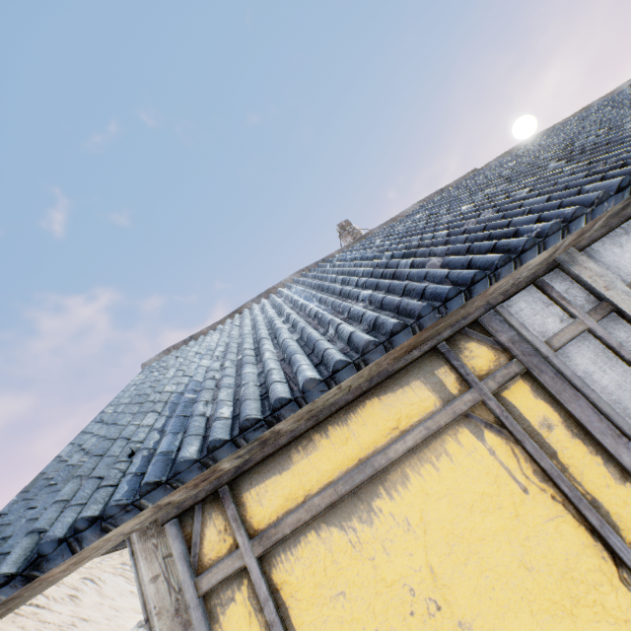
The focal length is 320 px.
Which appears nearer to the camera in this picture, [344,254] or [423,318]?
[423,318]

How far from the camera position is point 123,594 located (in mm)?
75750

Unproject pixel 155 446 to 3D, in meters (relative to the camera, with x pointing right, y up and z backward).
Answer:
(-1.04, -0.85, -2.04)

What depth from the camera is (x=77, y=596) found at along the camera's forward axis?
6881 cm

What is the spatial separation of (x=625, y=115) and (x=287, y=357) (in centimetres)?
482

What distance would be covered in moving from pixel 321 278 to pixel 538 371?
295 centimetres

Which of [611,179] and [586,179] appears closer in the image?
[611,179]

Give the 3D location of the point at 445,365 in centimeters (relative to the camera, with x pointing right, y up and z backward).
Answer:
(92, -35, -223)

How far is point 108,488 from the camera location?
5.79 feet

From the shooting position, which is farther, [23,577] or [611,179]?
[611,179]

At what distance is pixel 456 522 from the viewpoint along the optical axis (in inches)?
72.1

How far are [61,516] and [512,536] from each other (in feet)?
8.07

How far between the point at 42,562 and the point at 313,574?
137 centimetres

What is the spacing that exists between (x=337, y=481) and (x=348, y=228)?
31.5 feet

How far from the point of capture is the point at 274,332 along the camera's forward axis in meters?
3.15

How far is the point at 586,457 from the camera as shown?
1.88m

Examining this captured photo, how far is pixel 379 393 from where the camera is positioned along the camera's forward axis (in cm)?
221

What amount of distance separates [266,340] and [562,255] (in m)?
2.48

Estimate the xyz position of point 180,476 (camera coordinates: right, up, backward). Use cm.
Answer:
(-68, -82, -160)

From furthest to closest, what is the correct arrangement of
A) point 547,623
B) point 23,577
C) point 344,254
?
1. point 344,254
2. point 547,623
3. point 23,577

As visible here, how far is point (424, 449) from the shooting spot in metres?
2.02

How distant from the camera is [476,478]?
1.91m

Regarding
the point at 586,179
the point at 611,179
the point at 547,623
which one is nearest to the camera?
the point at 547,623
